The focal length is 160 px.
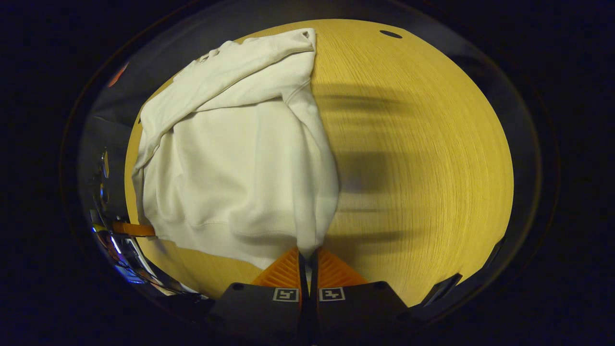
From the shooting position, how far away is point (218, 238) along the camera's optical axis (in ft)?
0.473

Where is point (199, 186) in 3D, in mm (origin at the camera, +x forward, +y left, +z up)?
(147, 128, -13)

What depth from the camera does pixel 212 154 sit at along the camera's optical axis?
154mm

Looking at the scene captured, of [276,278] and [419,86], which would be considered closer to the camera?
[276,278]

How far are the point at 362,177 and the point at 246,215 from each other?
119 mm

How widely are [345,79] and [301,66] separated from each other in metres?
0.058

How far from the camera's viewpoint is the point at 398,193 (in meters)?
0.132

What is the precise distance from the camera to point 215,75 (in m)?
0.160

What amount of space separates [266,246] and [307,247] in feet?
0.140

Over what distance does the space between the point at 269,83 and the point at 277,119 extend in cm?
6.0

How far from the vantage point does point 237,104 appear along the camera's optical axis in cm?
15.3

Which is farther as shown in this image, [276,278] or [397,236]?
[397,236]

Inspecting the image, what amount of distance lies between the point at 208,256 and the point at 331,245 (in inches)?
6.99

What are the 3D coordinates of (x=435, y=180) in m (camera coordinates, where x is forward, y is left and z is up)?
(0.126, -0.138, -0.005)

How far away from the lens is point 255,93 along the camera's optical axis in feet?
0.484

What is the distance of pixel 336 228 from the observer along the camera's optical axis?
139 mm

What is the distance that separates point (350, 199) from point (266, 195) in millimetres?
78

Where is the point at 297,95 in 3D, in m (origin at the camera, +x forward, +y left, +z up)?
(0.141, 0.012, 0.097)

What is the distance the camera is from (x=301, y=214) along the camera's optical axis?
131 millimetres

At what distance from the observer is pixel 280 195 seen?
5.46 inches

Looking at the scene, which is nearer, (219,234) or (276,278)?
(276,278)
